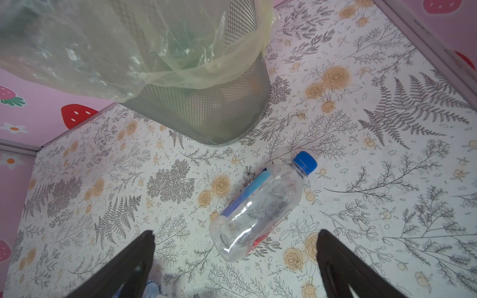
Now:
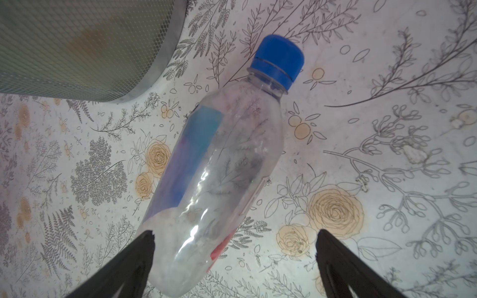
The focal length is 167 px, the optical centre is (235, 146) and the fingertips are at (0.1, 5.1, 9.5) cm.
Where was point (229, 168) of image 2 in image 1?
[265, 204]
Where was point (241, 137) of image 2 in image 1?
[276, 189]
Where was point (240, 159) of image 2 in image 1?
[272, 201]
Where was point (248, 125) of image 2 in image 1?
[282, 184]
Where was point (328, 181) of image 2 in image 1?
[319, 228]
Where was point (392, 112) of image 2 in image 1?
[355, 201]
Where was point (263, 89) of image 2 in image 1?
[296, 170]
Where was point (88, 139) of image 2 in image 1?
[175, 158]
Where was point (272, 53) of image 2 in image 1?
[303, 158]
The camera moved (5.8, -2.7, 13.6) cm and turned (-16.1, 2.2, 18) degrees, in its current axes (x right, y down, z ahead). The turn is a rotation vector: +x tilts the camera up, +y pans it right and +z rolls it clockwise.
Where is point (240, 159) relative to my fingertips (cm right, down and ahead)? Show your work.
In image 1: (272, 201)
Lens distortion: small, but non-square pixels can throw off triangulation
Estimated depth ≈ 9.9 cm
Right of the camera = (x − centre x) × depth / focal length = (240 − 235) × 9.9 / 167 = 0.3 cm
Down from the camera = (y − centre y) × depth / focal length = (159 − 146) × 9.9 / 167 = 0.8 cm
From the fingertips = (right, down, depth) − fingertips = (0.3, 0.8, 9.9) − (0.1, 5.1, 9.5) = (0.2, -4.3, 0.4) cm
Between the fingers? no
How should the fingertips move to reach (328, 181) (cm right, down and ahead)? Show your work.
In image 1: (319, 228)
Lens distortion: small, but non-square pixels can throw off triangulation
Estimated depth ≈ 13.3 cm
Right of the camera ≈ 7.4 cm
Down from the camera ≈ 2.6 cm
From the fingertips = (right, down, depth) − fingertips = (7.4, 2.6, 13.3) − (0.1, 5.1, 9.5) = (7.3, -2.5, 3.8) cm
Between the fingers? no
